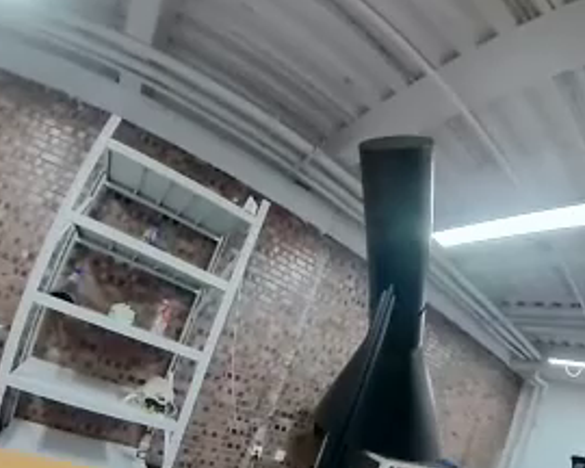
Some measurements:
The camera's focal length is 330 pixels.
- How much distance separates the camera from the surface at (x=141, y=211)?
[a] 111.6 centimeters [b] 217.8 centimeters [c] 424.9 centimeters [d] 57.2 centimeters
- b
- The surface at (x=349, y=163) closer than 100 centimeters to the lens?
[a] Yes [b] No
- b
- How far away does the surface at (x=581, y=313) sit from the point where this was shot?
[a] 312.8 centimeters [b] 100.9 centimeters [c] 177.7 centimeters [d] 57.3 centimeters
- a
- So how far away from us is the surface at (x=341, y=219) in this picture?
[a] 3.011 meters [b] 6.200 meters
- a
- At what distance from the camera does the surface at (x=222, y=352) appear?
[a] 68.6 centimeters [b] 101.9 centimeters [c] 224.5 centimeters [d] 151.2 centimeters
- c
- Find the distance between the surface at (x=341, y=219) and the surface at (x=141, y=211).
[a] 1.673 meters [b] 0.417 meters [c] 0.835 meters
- a
